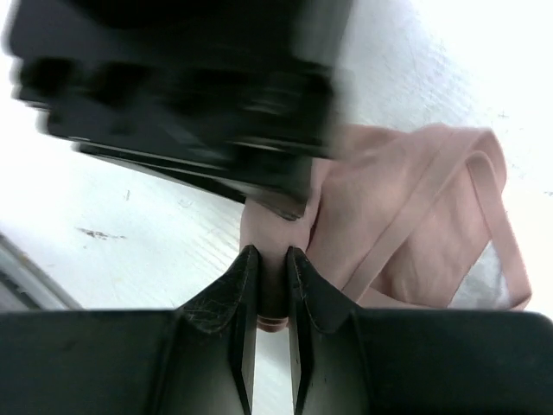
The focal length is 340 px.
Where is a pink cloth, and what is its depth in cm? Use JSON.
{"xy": [403, 212], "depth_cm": 14.7}
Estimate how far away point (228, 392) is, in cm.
6.5
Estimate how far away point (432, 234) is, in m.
0.15
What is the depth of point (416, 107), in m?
0.16
